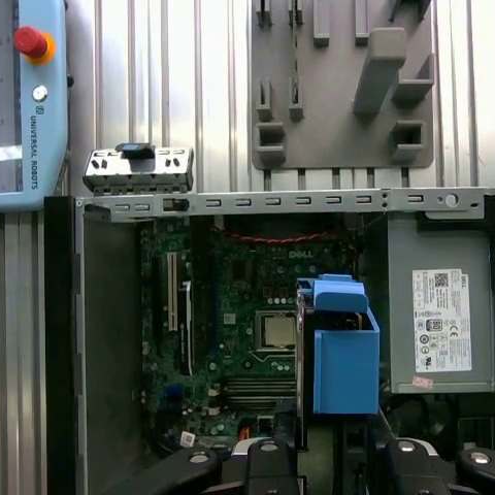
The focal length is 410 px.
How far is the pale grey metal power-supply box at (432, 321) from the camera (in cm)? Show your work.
Real size ~ 12.1 cm
Edge pixels: (430, 231), (434, 390)
Apparent size = sqrt((434 - 430)**2 + (390 - 231)**2) = 159 px
Distance = focal length * real size / apparent size = 410 * 12.1 / 159 = 31.2 cm
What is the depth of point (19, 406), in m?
0.47
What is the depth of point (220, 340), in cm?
45.1
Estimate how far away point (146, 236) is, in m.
0.46
